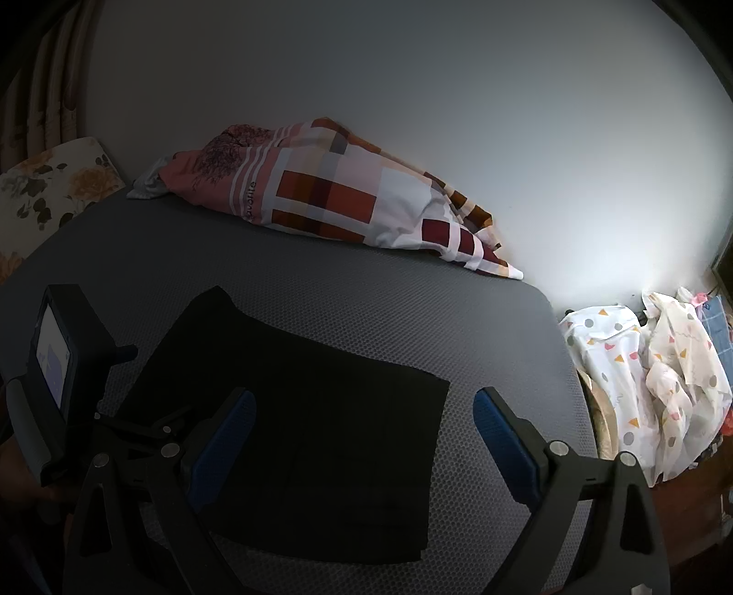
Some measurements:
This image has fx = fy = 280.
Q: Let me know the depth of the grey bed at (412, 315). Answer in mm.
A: The scene depth at the grey bed at (412, 315) is 388 mm.
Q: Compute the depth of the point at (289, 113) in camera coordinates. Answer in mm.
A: The camera sees the point at (289, 113) at a depth of 492 mm.
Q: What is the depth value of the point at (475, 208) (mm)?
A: The point at (475, 208) lies at roughly 545 mm from the camera.
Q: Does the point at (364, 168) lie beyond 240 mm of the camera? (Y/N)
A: Y
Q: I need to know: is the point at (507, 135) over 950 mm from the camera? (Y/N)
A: N
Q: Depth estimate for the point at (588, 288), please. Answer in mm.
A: From the lens, the point at (588, 288) is about 604 mm away.
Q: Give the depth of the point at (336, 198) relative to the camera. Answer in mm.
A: The point at (336, 198) sits 431 mm from the camera.
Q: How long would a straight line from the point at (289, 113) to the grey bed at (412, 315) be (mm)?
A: The vector from the point at (289, 113) to the grey bed at (412, 315) has a length of 511 mm.
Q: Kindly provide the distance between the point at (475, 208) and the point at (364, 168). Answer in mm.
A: Taking depth into account, the point at (475, 208) and the point at (364, 168) are 262 mm apart.
